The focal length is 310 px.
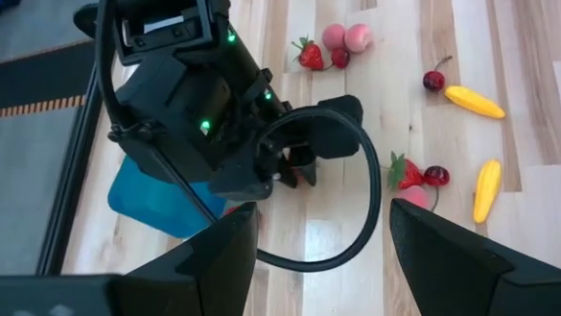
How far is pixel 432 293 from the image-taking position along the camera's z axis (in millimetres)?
78

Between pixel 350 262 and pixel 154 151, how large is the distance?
0.238 meters

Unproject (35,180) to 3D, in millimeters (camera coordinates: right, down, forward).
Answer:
(-1529, 138, 1992)

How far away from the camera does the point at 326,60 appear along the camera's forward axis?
16.51 inches

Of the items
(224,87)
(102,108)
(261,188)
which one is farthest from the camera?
(102,108)

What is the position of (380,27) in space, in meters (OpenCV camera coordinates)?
(0.131, -0.171, 0.402)

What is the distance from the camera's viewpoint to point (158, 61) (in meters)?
0.200

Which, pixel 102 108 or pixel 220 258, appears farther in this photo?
pixel 102 108

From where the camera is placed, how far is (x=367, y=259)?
0.329m

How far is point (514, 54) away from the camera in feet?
1.075

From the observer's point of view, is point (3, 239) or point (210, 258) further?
point (3, 239)

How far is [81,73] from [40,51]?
61.8cm

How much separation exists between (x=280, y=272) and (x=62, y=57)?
8.501 ft

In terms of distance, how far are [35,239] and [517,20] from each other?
7.718ft

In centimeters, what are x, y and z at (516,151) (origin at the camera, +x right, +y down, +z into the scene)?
(23.9, -0.7, 30.2)

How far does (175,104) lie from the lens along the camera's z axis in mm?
188

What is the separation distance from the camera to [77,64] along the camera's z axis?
7.088 feet

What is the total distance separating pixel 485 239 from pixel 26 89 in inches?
117.94

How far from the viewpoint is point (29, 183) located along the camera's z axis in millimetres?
2006

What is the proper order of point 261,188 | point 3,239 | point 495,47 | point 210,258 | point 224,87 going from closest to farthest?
point 210,258
point 224,87
point 261,188
point 495,47
point 3,239

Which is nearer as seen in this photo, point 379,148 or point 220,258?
point 220,258

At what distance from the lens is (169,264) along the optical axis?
64 millimetres

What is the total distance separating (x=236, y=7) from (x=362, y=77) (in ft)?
0.856
